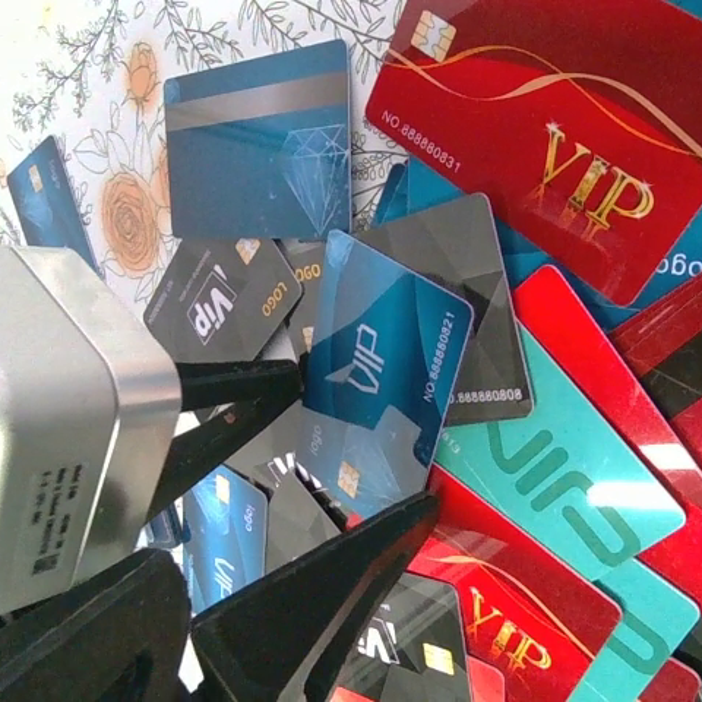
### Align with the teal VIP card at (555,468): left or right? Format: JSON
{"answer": "right"}

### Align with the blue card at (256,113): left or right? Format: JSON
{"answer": "left"}

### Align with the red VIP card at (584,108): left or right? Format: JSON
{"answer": "right"}

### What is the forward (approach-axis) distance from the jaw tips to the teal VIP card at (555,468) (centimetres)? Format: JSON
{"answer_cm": 5.6}

